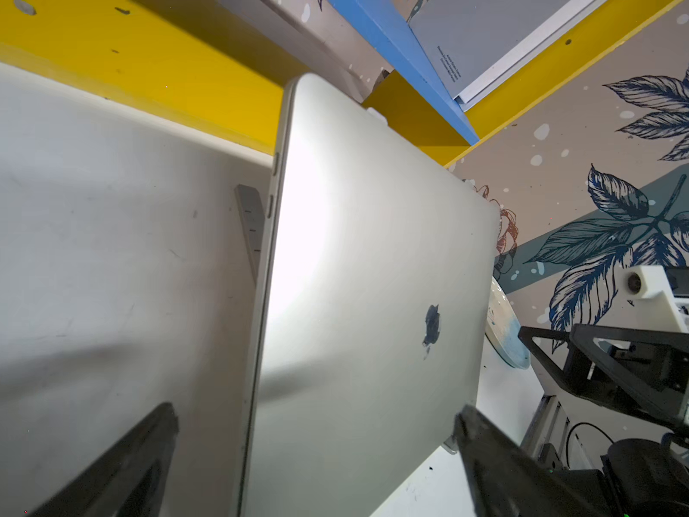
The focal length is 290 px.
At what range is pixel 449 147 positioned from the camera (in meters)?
0.452

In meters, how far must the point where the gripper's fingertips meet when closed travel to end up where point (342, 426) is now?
0.062

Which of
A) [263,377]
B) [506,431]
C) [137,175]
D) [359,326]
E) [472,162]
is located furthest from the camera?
[472,162]

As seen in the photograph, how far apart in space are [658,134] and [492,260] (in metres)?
0.558

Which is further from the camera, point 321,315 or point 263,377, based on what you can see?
point 321,315

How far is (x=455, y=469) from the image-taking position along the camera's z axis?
29.4cm

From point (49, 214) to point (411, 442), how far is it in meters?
0.259

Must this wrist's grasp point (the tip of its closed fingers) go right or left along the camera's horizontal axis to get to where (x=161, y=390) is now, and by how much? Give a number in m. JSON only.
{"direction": "left", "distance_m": 0.085}

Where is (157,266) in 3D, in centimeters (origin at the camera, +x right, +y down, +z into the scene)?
(-11.2, 0.4, 16.4)

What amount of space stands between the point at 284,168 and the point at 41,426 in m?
0.135

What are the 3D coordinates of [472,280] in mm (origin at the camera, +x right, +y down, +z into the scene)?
(118, 19, 282)

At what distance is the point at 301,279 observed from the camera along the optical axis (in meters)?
0.116

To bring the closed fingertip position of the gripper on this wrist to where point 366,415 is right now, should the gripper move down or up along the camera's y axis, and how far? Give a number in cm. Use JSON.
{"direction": "down", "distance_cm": 3.4}

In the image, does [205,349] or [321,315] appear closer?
[321,315]

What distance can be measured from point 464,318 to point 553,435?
17.06 inches

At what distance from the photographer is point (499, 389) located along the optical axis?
0.470m

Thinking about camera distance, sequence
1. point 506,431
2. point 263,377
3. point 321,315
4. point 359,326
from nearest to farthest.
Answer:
point 263,377, point 321,315, point 359,326, point 506,431

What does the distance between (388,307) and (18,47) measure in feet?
0.826

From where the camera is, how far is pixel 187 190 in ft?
0.663

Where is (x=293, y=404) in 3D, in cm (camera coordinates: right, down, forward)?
(-2.2, 5.7, 12.1)

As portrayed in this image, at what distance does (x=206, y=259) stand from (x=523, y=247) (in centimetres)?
74.6

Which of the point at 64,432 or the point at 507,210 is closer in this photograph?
the point at 64,432

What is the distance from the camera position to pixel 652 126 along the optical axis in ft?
1.980

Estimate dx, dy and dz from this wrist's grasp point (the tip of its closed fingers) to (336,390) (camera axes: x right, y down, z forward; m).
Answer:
(0.004, 0.011, 0.046)

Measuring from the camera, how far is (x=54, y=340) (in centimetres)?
11.8

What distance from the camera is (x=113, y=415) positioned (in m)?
0.123

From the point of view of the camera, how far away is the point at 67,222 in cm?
13.9
